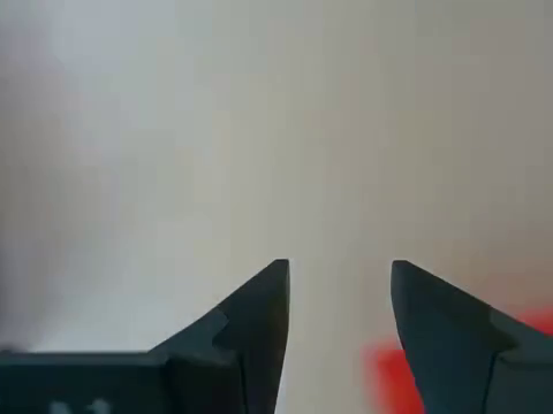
From the camera's viewpoint, is the surface at x=266, y=30 closer in than the surface at x=536, y=128? Write 1 for yes and 0 for no. 0
What distance is the surface at x=255, y=35 from the camera at? Tell me briefly. Around 0.344 m.
The surface at x=80, y=68 vs the surface at x=164, y=209, which is nearer the lens? Answer in a sentence. The surface at x=164, y=209 is nearer.
What's the distance from my viewpoint to the surface at x=126, y=170? Answer in a sentence. It's roughly 0.367 m from the lens.
What's the distance from my viewpoint to the surface at x=59, y=328? Answer in a sentence. That's 0.364 m.
